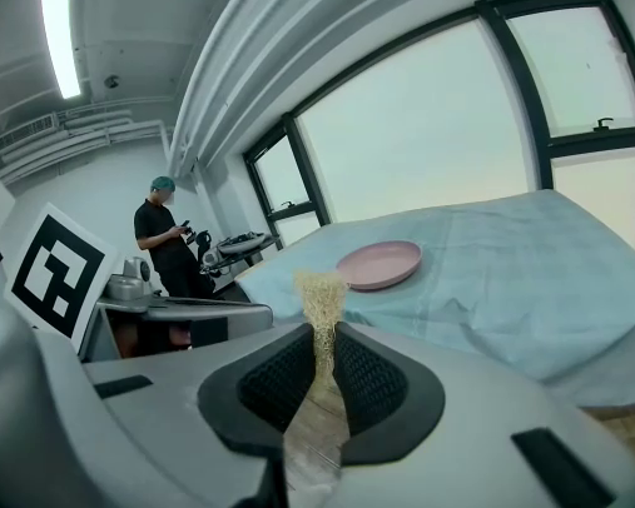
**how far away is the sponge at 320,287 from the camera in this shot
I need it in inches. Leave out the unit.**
4.4

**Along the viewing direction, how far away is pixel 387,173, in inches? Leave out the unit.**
48.8

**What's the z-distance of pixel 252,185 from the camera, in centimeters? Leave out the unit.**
226.0

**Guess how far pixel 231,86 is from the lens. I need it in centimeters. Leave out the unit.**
102.8

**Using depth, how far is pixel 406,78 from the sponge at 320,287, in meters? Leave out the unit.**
1.434

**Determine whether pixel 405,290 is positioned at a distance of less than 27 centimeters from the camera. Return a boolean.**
False

